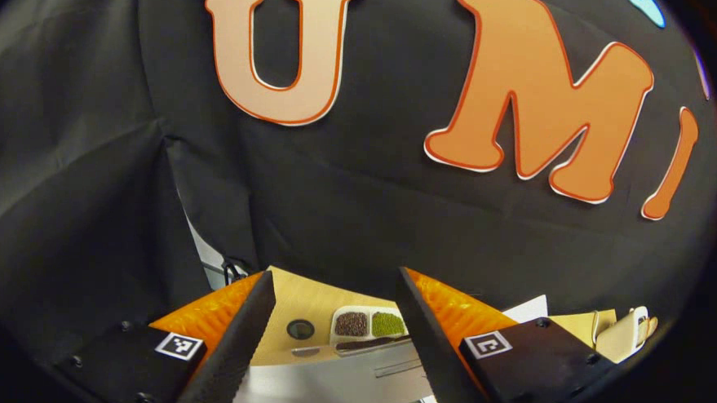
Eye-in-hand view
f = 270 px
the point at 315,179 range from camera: 18.5 in.
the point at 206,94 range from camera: 18.0 in.
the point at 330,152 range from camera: 16.6 in.
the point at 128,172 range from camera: 16.9 in.
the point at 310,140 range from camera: 16.6 in.
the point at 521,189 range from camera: 13.6 in.
